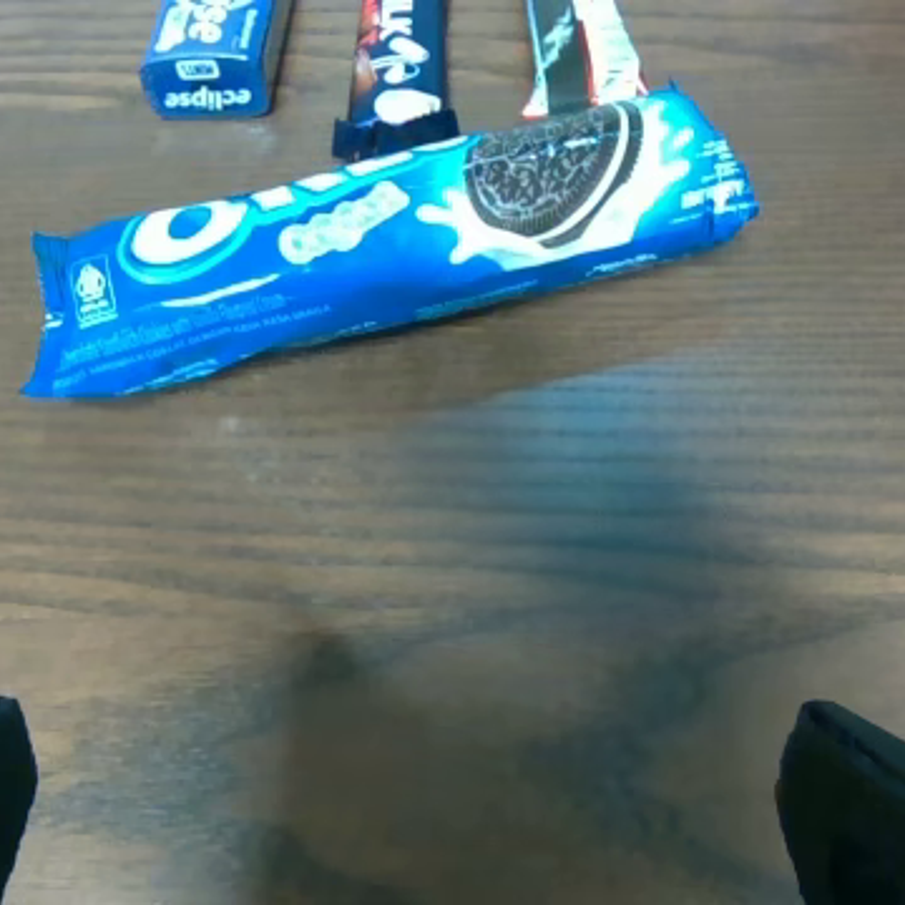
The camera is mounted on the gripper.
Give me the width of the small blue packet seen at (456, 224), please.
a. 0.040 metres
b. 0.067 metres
a. 0.040 metres
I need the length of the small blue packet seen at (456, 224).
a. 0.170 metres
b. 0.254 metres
a. 0.170 metres
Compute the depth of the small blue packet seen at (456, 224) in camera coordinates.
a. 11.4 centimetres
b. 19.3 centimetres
b. 19.3 centimetres
